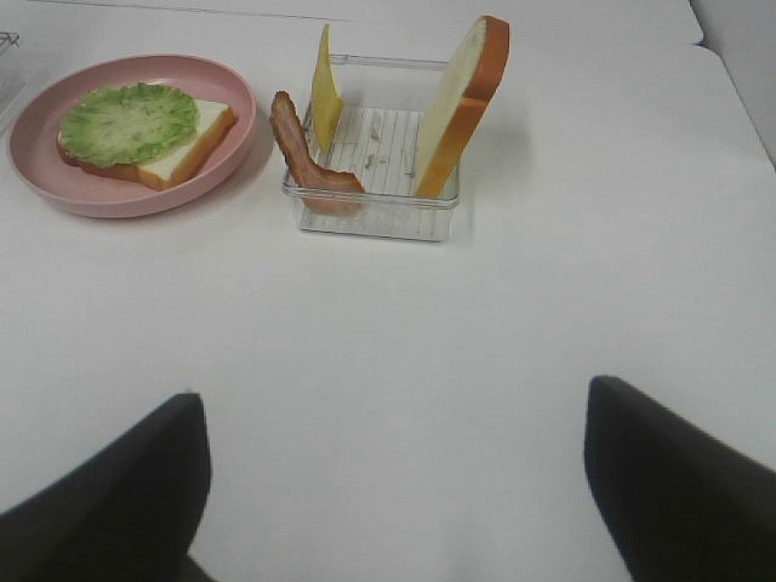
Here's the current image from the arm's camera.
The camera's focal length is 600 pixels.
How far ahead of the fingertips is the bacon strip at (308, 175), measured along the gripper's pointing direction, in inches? 13.9 in
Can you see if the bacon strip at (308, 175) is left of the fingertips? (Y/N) Y
